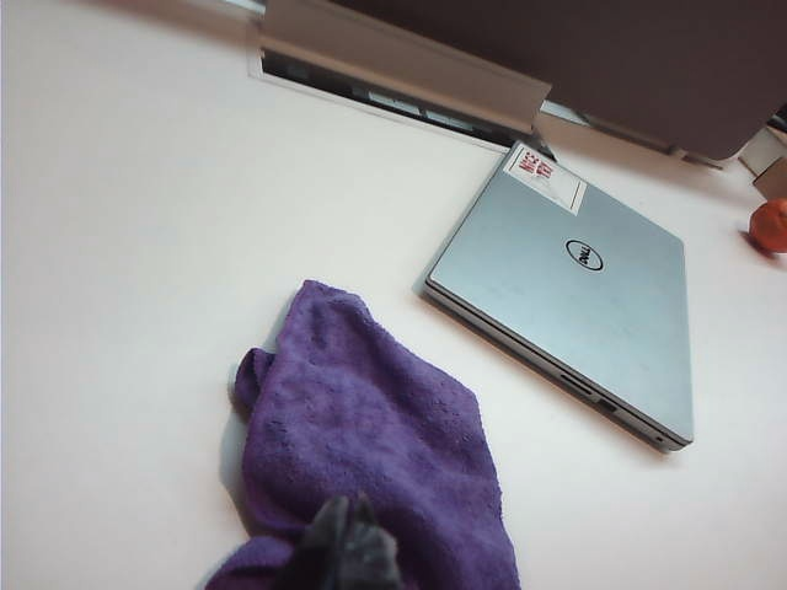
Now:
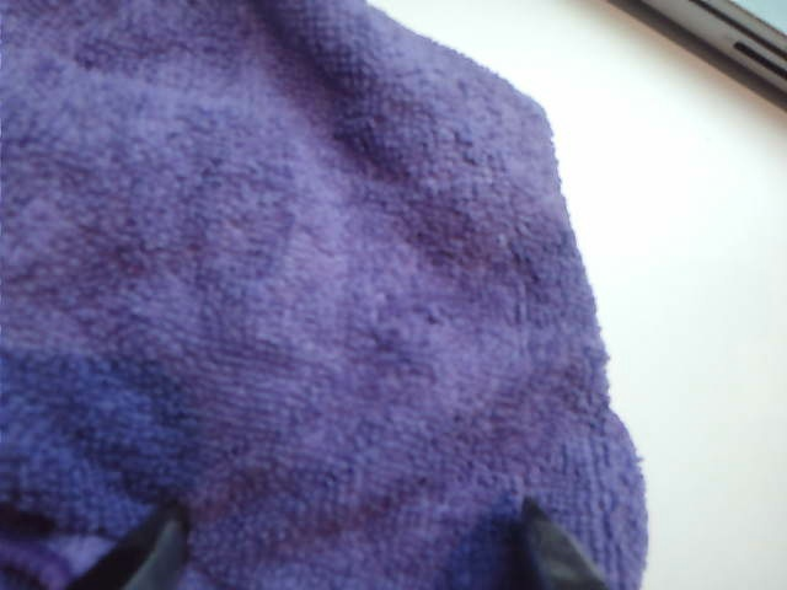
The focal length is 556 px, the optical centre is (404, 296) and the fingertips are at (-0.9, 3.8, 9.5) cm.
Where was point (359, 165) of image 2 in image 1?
[403, 409]
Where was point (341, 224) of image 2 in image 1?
[399, 428]
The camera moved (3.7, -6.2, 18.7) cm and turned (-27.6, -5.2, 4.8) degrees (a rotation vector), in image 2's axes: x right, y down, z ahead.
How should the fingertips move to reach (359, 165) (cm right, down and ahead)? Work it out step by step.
In image 1: (403, 409)
Lens distortion: small
With the camera's turn undone = (403, 409) rotated by (27.6, 5.2, -4.8) degrees = (453, 133)
Shift in x = 453 - 359 = 94 px
Pixels from centre = 453 - 404 = 49 px
Depth = (focal length · move right - pixels from centre · move ahead) / shift = (556 · 3.7 - 49 · 18.7) / 94 = (2057.2 - 916.3) / 94 = 1140.9 / 94 = 12.1 cm
Right of the camera = (x - centre x) · depth / focal length = (359 - 404) · 12.1 / 556 = -1.0 cm
Down from the camera = (y - centre y) · depth / focal length = (165 - 296) · 12.1 / 556 = -2.9 cm
Offset = (right, down, depth) - fingertips = (-1.0, -2.9, 12.1) - (-0.9, 3.8, 9.5) = (-0.1, -6.7, 2.6) cm
If I closed now, would that point be between the fingertips? no
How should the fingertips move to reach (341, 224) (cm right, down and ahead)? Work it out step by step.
In image 1: (399, 428)
Lens distortion: small
With the camera's turn undone = (399, 428) rotated by (27.6, 5.2, -4.8) degrees = (450, 153)
Shift in x = 450 - 341 = 109 px
Pixels from centre = 450 - 404 = 46 px
Depth = (focal length · move right - pixels from centre · move ahead) / shift = (556 · 3.7 - 46 · 18.7) / 109 = (2057.2 - 860.2) / 109 = 1197 / 109 = 11.0 cm
Right of the camera = (x - centre x) · depth / focal length = (341 - 404) · 11.0 / 556 = -1.2 cm
Down from the camera = (y - centre y) · depth / focal length = (224 - 296) · 11.0 / 556 = -1.4 cm
Offset = (right, down, depth) - fingertips = (-1.2, -1.4, 11.0) - (-0.9, 3.8, 9.5) = (-0.3, -5.2, 1.5) cm
If I closed now, would that point be between the fingertips? no
